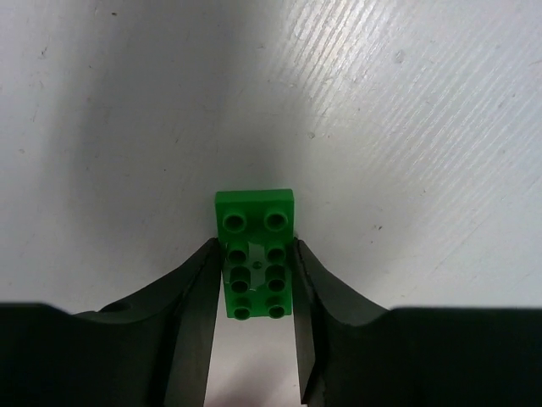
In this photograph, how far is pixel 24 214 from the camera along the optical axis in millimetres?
137

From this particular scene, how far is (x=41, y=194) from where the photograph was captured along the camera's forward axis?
5.24 inches

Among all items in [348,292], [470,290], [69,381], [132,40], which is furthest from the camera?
[470,290]

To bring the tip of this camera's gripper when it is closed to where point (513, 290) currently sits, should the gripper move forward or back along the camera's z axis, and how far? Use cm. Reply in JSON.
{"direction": "forward", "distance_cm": 2.1}

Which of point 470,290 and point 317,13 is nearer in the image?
point 317,13

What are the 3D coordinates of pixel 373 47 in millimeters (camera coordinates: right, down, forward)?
(35, -55, 112)

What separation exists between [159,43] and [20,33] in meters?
0.04

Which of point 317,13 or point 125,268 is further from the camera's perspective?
point 125,268

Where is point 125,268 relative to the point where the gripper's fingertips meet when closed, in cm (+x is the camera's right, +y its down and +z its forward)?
(-6.1, 1.1, 0.3)

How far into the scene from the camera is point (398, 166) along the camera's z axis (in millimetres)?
134

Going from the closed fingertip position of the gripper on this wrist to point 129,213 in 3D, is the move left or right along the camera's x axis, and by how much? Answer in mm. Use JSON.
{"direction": "left", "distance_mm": 53}

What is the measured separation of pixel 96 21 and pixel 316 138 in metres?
0.08

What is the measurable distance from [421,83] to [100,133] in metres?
0.12

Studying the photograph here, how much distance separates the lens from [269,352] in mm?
185

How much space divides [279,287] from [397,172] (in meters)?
0.07

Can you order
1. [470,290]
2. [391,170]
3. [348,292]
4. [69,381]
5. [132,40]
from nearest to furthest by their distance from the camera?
[69,381] < [348,292] < [132,40] < [391,170] < [470,290]

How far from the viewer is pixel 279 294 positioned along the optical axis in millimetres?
152

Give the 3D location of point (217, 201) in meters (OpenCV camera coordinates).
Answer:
(-0.021, -0.003, 0.129)

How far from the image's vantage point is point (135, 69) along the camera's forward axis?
0.11m

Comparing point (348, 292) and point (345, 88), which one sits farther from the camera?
point (345, 88)

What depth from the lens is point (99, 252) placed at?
5.82 inches

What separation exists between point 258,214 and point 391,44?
0.250 feet

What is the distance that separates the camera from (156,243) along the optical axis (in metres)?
0.15

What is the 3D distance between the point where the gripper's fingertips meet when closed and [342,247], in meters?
0.04

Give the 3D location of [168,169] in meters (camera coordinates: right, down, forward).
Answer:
(-0.041, -0.015, 0.130)

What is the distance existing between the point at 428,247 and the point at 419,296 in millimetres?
31

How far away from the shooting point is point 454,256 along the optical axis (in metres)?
0.16
